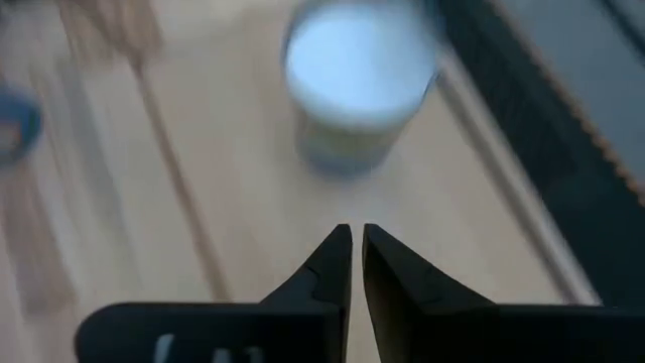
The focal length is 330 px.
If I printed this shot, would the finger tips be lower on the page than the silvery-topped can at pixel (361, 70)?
Yes
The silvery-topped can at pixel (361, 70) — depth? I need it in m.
0.148 meters
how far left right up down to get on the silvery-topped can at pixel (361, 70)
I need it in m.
Right by 0.005 meters; up by 0.053 meters
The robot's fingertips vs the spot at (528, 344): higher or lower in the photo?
Higher
